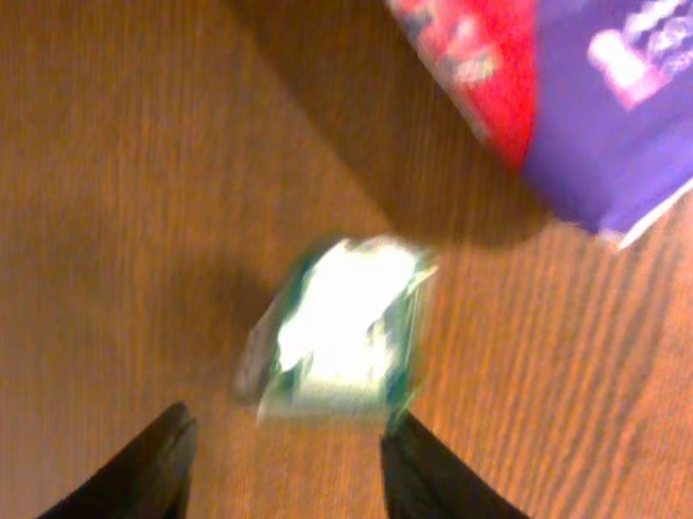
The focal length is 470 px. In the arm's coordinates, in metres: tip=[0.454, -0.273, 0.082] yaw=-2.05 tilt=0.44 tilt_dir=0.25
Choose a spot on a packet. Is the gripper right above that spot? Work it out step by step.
Packet: pixel (598, 85)
Where the gripper would land: (355, 328)
Gap right in the image ≈ 0.061 m
Gap up in the image ≈ 0.073 m
Image right, in the arm's axes = (cos(yaw), sin(yaw)) = (cos(-2.05), sin(-2.05)) = (-0.461, -0.887)
Image up, in the arm's axes = (-sin(yaw), cos(yaw)) = (0.887, -0.461)
Move = gap right · image right + gap up · image up = 0.061 · (-0.461, -0.887) + 0.073 · (0.887, -0.461) = (0.037, -0.088) m
New position = tip + move = (0.454, -0.273) + (0.037, -0.088) = (0.491, -0.361) m
Distance to move = √(0.037² + (-0.088)²) = 0.095 m
Lined up (within 0.02 m)? 0.095 ≥ 0.02, so no
